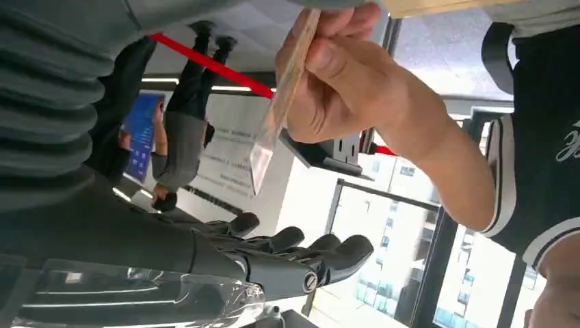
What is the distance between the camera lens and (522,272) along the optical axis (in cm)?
256.2

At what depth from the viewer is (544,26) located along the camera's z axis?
0.62 m

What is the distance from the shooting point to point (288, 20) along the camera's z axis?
7.401ft

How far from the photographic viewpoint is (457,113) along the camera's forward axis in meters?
2.91

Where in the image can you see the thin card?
(282, 102)
